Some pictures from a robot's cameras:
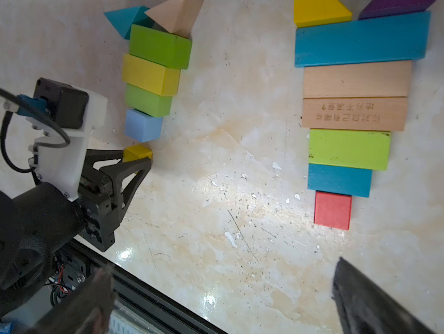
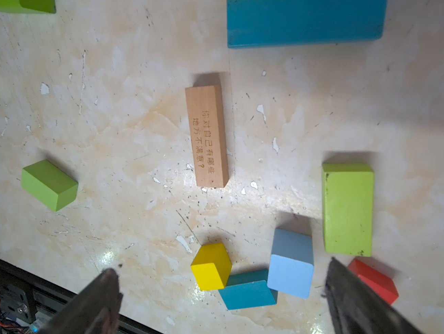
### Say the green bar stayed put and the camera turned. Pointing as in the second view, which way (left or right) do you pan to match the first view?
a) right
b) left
a

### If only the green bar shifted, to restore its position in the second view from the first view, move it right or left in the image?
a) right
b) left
a

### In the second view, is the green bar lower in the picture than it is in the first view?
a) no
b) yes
b

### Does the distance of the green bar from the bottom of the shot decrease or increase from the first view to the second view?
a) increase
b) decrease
b

